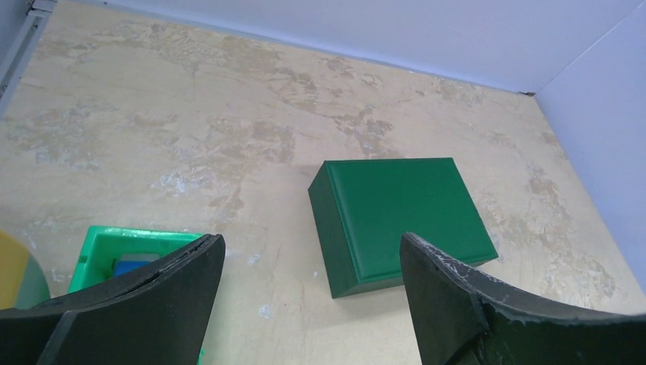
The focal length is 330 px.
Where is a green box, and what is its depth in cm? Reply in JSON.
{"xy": [380, 199], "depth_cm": 44.2}
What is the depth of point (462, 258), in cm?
43.8
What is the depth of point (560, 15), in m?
0.729
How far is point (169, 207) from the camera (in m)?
0.435
